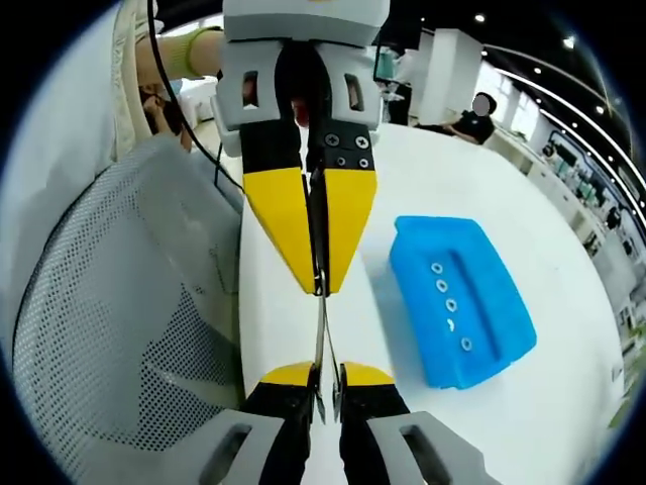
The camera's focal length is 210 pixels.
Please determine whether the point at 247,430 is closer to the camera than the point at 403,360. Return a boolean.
true

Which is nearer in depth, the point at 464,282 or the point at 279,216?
the point at 279,216

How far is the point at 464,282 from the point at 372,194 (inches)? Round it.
8 inches

